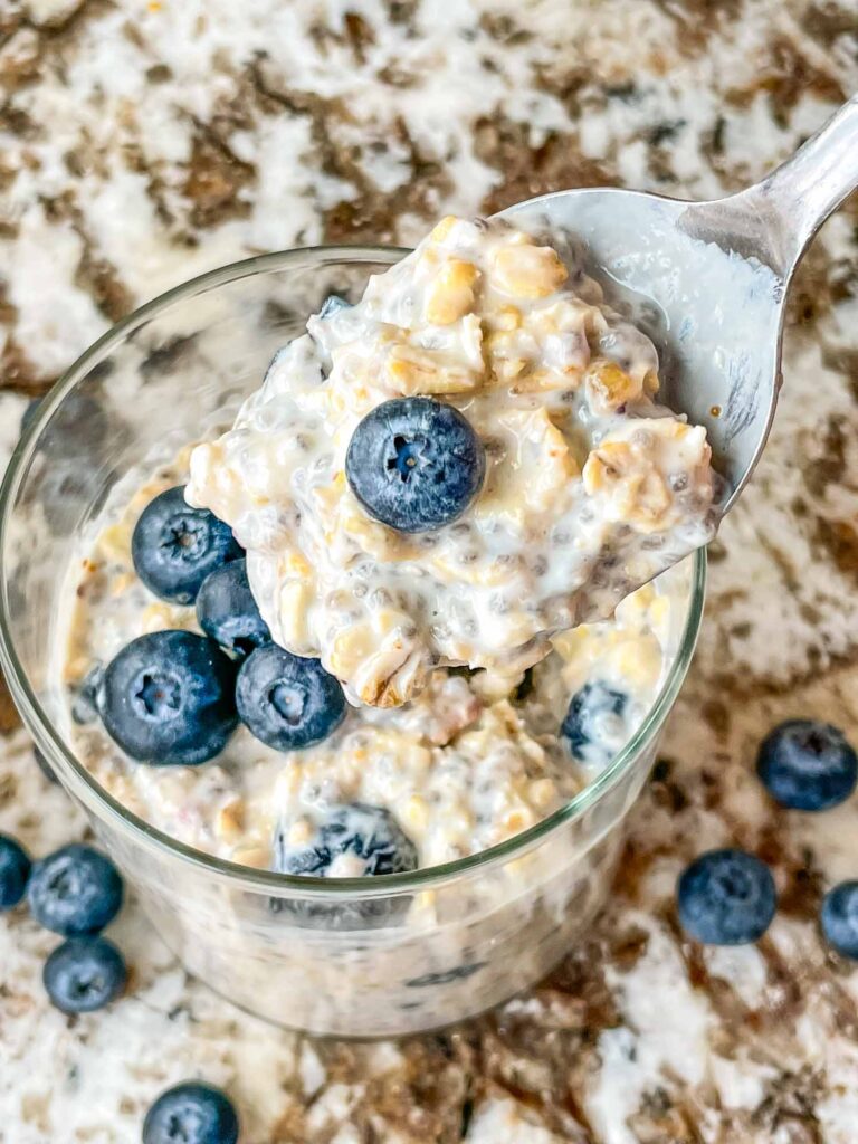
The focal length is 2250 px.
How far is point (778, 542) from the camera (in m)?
0.358
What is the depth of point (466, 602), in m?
0.261
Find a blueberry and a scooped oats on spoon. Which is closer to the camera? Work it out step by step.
Blueberry: pixel (346, 858), depth: about 27.6 cm
Scooped oats on spoon: pixel (457, 465), depth: about 24.9 cm
Comparison: 24.9 < 27.6
Answer: scooped oats on spoon
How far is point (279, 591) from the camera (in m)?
0.270
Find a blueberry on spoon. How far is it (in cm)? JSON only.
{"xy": [416, 464], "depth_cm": 24.6}
